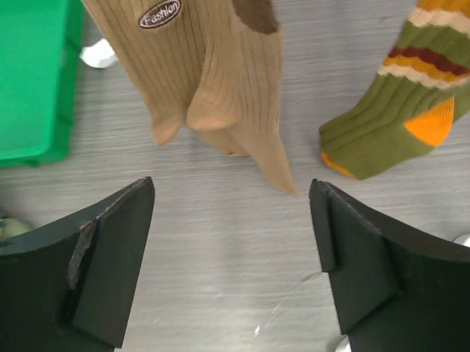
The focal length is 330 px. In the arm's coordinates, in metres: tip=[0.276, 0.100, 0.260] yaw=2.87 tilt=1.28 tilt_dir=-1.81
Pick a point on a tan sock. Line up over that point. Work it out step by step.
Tan sock: pixel (235, 99)
Going straight down, the gripper lands at: (258, 251)
Gap right in the image ≈ -0.006 m
Gap up in the image ≈ 0.086 m
Image right, in the arm's axes = (cos(yaw), sin(yaw)) = (cos(2.87), sin(2.87)) = (-0.963, 0.268)
Image up, in the arm's axes = (-sin(yaw), cos(yaw)) = (-0.268, -0.963)
Move = gap right × image right + gap up × image up = -0.006 × (-0.963, 0.268) + 0.086 × (-0.268, -0.963) = (-0.017, -0.084) m
Goal = tip + move = (0.276, 0.100) + (-0.017, -0.084) = (0.259, 0.016) m
Distance to move = √((-0.017)² + (-0.084)²) = 0.086 m
Already lined up (within 0.02 m)? 0.086 ≥ 0.02, so no
